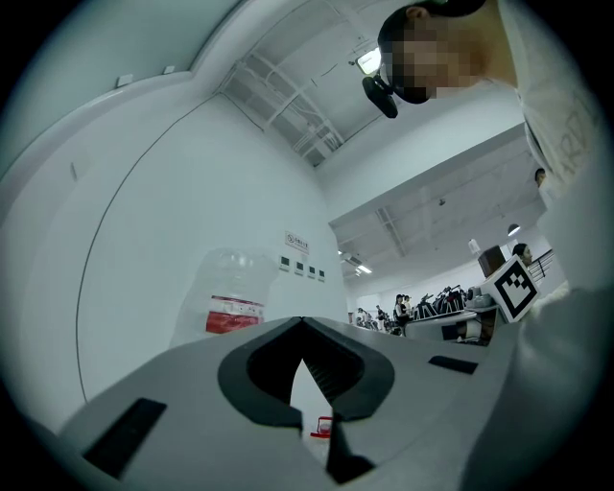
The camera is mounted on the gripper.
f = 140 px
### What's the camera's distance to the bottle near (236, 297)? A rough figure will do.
15 inches

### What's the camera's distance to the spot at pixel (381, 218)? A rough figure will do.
136 inches

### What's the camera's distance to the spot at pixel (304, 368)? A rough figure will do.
28 inches

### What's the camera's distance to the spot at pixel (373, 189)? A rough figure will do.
57 inches

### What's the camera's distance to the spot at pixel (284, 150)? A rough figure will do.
64 inches

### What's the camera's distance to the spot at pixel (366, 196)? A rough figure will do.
59 inches

